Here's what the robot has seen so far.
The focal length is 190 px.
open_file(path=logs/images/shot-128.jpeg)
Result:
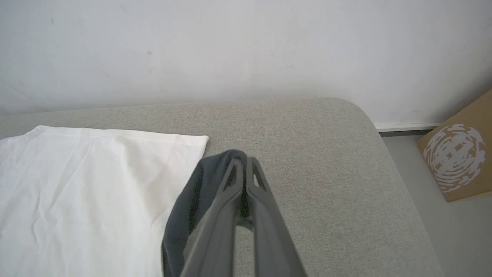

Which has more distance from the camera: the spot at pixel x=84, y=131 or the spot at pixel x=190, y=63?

spot at pixel x=190, y=63

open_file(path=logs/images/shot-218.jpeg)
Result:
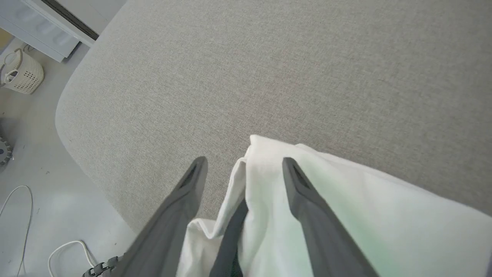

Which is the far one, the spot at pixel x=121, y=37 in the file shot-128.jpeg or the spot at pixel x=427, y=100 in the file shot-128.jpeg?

spot at pixel x=427, y=100 in the file shot-128.jpeg

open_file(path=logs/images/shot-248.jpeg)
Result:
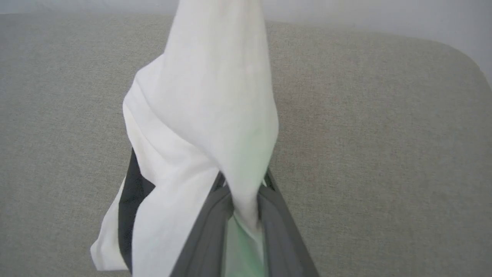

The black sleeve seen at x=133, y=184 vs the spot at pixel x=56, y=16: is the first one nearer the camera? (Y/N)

Y

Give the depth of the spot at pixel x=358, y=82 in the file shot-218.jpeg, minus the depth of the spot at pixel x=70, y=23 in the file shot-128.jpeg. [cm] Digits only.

-15.3

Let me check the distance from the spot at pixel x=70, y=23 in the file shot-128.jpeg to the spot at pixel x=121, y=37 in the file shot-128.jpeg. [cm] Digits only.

8.5

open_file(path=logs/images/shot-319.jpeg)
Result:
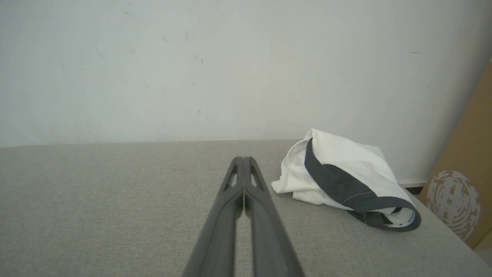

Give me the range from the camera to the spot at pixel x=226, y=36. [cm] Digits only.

52.1

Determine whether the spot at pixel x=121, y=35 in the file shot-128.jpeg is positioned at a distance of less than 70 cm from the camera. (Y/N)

Y

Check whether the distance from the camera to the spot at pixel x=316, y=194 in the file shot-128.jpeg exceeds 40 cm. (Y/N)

N

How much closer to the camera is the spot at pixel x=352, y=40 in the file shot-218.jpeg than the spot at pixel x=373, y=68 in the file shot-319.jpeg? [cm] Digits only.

36.9

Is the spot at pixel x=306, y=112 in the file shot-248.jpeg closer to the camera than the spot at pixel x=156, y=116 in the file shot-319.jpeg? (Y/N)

Y

